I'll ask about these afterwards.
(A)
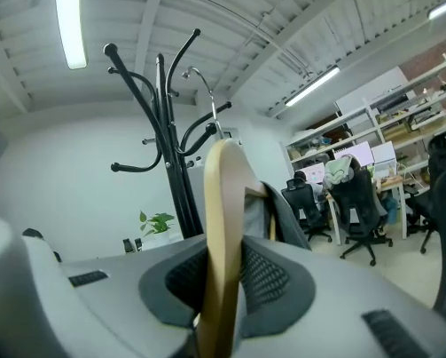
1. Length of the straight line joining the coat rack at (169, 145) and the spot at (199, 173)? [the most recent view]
0.916 meters
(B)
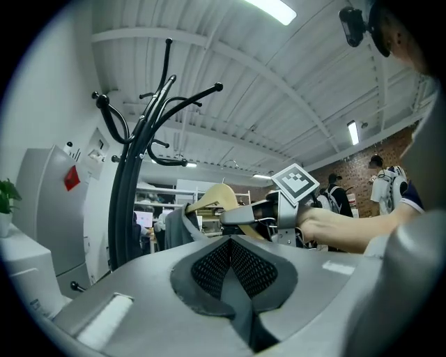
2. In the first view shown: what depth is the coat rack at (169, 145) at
0.273 meters
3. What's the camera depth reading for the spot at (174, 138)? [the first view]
0.280 meters
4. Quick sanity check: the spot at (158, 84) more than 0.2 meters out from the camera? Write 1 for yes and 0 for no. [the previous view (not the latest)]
1
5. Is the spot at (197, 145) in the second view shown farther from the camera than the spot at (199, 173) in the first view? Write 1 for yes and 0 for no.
1
